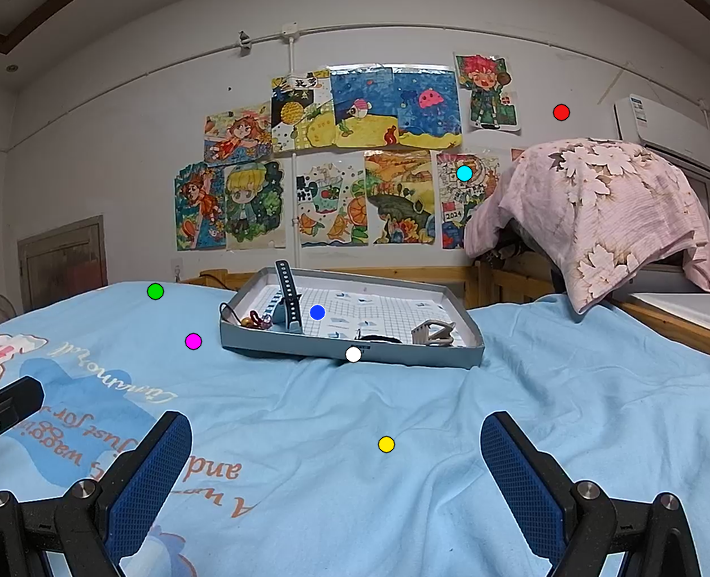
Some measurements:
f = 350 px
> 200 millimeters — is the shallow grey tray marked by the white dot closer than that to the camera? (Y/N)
N.
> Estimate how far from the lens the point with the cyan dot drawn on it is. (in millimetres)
1243 millimeters.
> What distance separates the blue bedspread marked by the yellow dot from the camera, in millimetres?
257 millimeters.
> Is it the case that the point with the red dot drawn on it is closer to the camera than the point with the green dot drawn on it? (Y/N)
N.
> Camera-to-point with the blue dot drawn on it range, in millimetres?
535 millimeters.
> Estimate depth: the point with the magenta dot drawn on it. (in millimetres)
419 millimeters.
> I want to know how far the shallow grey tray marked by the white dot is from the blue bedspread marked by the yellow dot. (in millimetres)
171 millimeters.
